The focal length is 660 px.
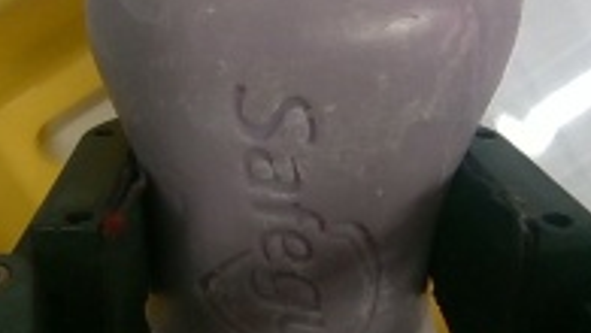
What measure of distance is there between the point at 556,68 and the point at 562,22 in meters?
0.011

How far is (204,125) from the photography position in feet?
0.219

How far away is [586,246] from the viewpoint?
6.8cm

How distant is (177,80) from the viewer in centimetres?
6.6

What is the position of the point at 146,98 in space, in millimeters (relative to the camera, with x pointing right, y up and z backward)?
(-16, 7, -69)

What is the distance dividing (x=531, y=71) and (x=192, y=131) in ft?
0.394

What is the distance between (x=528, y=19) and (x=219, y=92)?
0.119 m

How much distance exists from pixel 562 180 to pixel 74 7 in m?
0.124

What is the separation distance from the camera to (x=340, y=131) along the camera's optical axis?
0.067m

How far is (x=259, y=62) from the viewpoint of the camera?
6.5 cm

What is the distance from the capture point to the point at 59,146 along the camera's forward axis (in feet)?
0.507

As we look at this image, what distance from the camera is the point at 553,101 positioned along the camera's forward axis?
167mm

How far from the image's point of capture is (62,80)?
15.2 centimetres

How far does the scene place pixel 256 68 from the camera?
6.5 cm

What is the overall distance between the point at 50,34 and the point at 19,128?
0.085ft

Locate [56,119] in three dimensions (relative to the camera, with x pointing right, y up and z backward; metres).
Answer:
(-0.058, 0.011, -0.153)

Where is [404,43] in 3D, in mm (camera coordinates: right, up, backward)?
(11, 12, -66)
